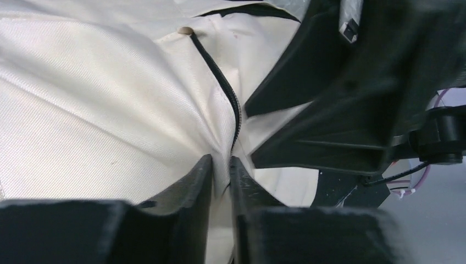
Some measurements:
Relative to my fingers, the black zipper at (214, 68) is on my left.
